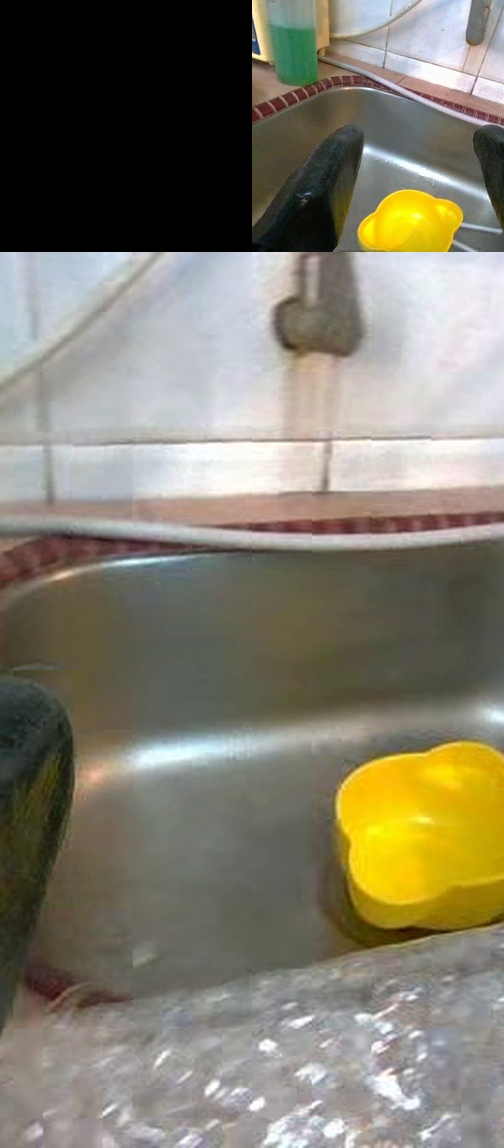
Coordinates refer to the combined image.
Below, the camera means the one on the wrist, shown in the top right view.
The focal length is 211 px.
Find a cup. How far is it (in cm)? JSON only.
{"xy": [410, 226], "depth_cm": 31.2}
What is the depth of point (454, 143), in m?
0.362
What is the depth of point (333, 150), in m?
0.070
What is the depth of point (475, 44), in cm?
30.7
